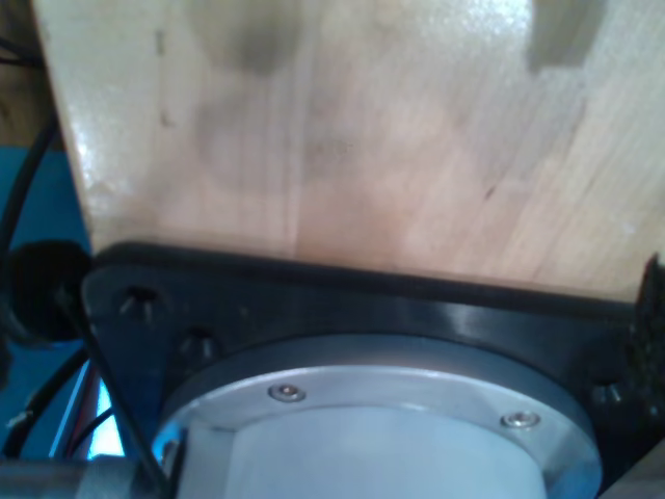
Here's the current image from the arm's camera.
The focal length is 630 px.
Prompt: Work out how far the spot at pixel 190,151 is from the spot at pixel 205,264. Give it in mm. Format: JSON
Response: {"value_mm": 28}

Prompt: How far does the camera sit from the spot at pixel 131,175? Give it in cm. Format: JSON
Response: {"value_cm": 12}

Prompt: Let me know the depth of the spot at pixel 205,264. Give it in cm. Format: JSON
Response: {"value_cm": 13}

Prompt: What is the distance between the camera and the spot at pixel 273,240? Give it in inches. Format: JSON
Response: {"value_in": 5}

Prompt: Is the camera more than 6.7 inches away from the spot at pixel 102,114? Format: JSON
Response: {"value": false}

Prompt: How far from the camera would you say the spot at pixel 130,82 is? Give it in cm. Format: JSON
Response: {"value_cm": 10}

